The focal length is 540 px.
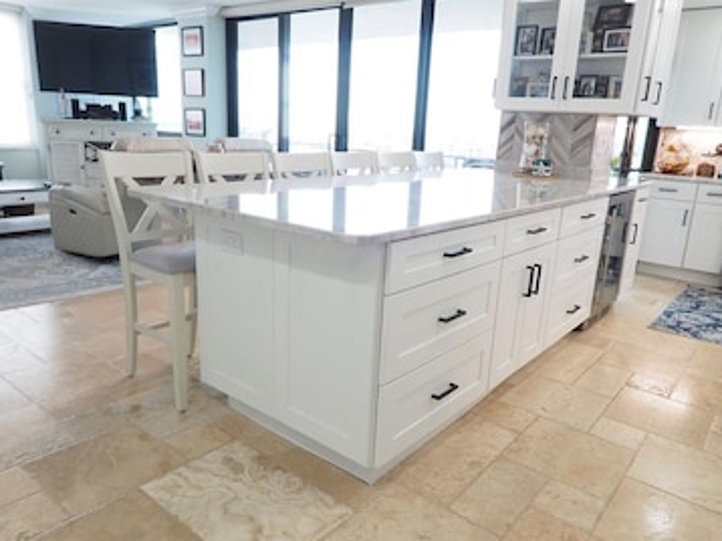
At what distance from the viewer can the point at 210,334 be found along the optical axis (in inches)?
85.9

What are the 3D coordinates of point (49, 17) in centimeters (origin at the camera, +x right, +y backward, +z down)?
(-427, -744, -347)

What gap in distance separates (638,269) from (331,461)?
4.10m

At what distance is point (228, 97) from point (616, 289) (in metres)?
5.41

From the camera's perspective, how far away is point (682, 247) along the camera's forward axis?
4571mm

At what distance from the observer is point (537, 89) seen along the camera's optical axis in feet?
12.7

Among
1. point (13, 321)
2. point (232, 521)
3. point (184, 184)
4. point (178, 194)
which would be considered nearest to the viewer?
point (232, 521)

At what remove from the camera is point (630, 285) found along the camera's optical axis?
406cm

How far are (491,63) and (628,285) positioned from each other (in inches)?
89.5

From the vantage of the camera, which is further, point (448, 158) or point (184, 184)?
point (448, 158)

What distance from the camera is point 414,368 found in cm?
182

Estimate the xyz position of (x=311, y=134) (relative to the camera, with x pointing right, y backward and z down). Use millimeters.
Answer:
(-584, -6393, -1614)

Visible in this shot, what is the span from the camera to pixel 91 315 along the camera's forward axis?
10.8ft

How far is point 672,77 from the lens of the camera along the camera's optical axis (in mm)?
4814

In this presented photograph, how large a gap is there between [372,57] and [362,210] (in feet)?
14.1

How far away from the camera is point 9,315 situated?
3.23 metres

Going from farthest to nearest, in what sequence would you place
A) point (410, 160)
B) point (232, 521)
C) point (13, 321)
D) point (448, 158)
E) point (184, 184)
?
1. point (448, 158)
2. point (410, 160)
3. point (13, 321)
4. point (184, 184)
5. point (232, 521)

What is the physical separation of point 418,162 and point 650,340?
2153 millimetres

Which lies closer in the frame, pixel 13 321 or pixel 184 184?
pixel 184 184

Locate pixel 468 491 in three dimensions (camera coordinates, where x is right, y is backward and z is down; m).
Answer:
(0.37, -1.85, 0.76)

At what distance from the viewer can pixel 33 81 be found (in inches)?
292

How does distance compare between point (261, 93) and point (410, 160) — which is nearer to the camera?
point (410, 160)

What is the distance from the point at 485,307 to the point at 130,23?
810cm
